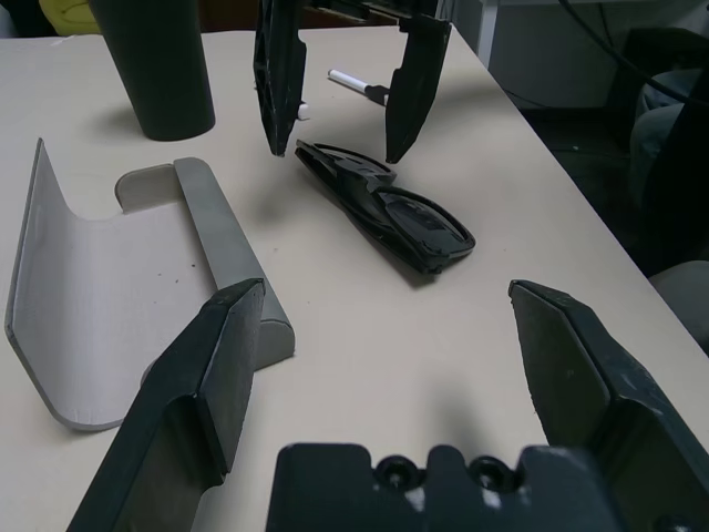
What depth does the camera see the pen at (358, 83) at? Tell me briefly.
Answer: I'd say 42.2 centimeters.
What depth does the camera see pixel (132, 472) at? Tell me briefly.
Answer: 6.4 centimeters or so.
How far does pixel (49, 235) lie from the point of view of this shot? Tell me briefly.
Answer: About 19.6 centimeters from the camera.
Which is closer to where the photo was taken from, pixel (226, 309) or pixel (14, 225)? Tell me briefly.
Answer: Closer: pixel (226, 309)
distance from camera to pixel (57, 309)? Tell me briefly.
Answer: Approximately 17.5 centimeters.
